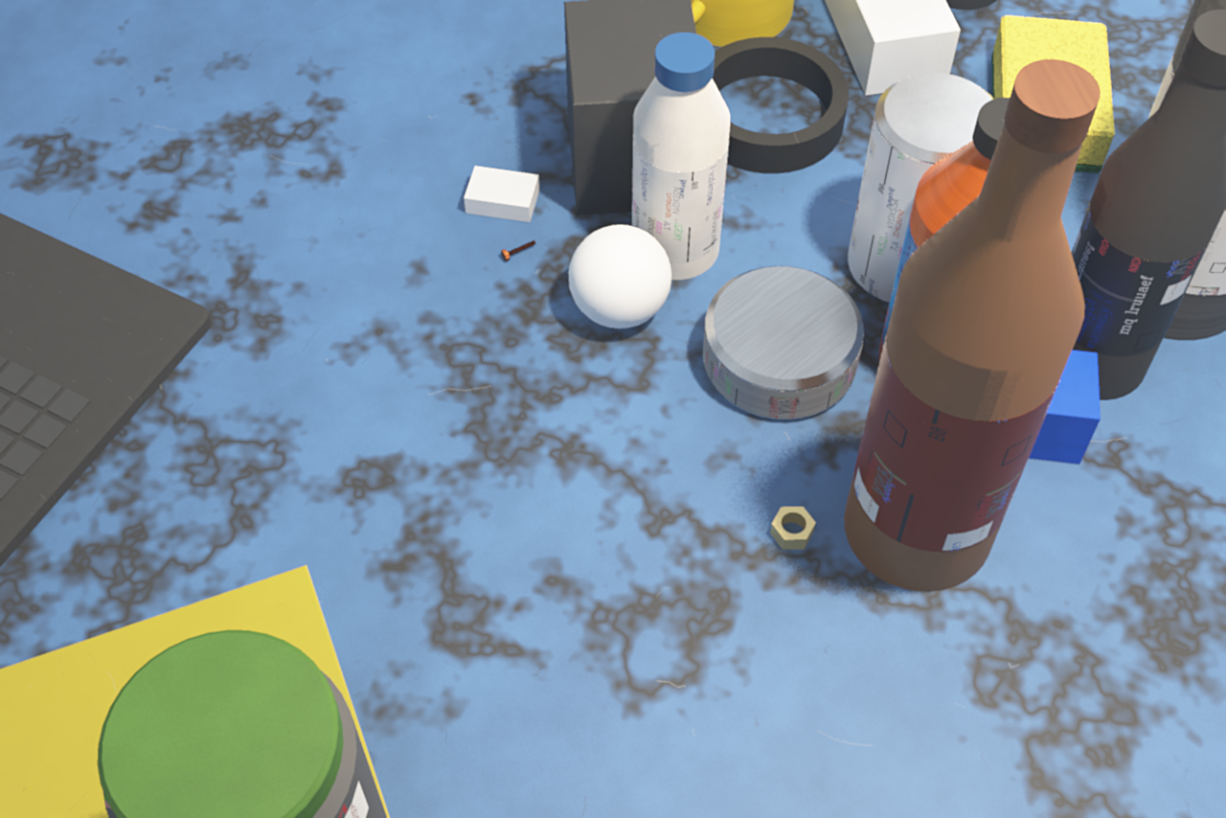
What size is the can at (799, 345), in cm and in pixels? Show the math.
Real size ≈ 8.2 cm
Edge pixels: (705, 327), (858, 357)
Apparent size = √((858 − 705)² + (357 − 327)²) = 156 px
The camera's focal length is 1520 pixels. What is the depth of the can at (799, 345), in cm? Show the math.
Distance from the camera = focal length × real size ÷ apparent size = 1520 × 8.2 ÷ 156 = 79.9 cm
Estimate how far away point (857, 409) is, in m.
0.823
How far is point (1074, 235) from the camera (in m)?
0.895
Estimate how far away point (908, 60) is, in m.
0.944
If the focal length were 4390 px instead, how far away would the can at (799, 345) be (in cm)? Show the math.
Distance from the camera = focal length × real size ÷ apparent size = 4390 × 8.2 ÷ 156 = 230.8 cm
